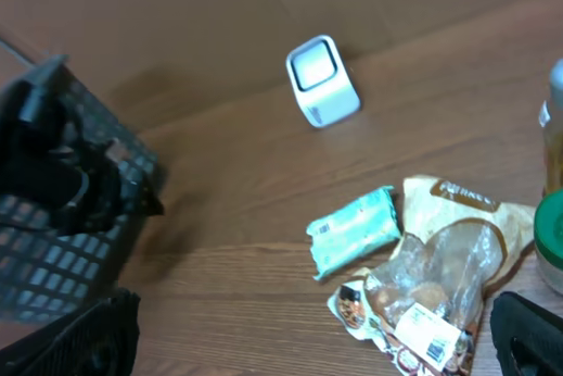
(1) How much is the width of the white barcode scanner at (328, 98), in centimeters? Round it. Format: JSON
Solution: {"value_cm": 9}
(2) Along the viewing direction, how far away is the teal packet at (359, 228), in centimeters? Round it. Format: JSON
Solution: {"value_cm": 41}
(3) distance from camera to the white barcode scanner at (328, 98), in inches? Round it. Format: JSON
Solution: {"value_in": 21}
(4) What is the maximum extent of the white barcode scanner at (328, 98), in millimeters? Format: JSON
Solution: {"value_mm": 139}
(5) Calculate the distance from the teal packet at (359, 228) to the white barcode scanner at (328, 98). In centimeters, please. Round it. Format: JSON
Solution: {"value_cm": 23}
